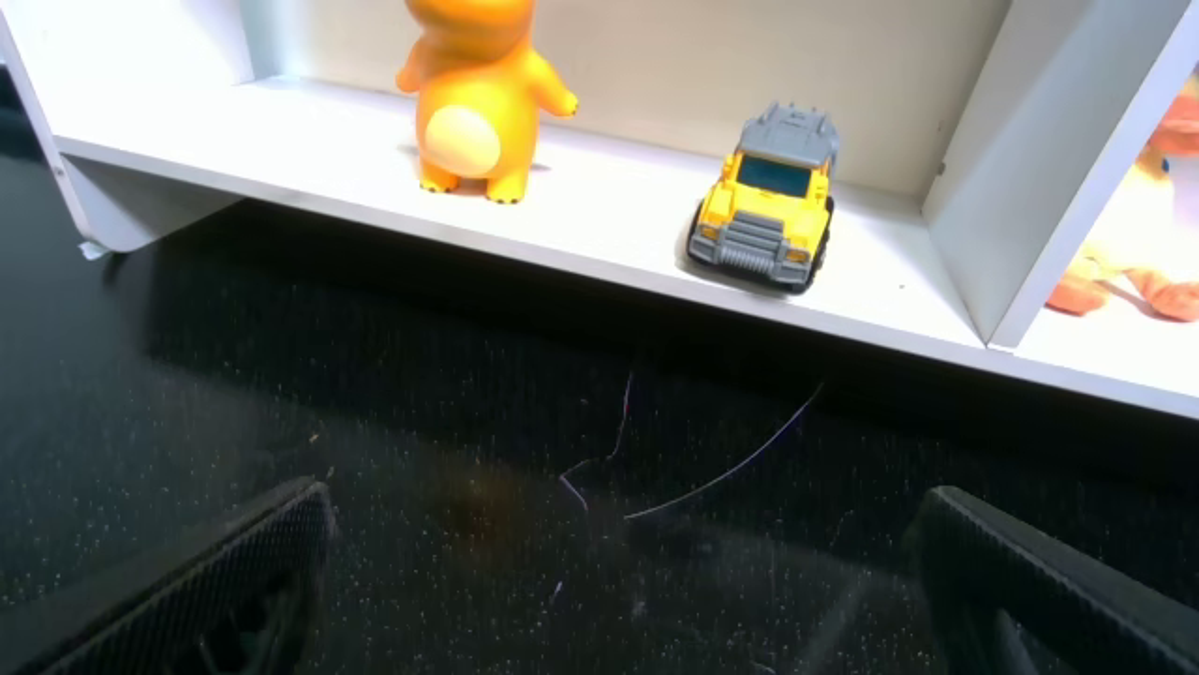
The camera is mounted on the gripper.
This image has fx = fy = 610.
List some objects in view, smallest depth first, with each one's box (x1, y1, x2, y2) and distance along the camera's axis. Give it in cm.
yellow toy truck: [688, 103, 839, 292], 27.3 cm
orange dinosaur toy: [1047, 77, 1199, 322], 30.0 cm
orange dinosaur toy: [395, 0, 579, 204], 30.3 cm
white shelf: [54, 79, 984, 362], 35.0 cm

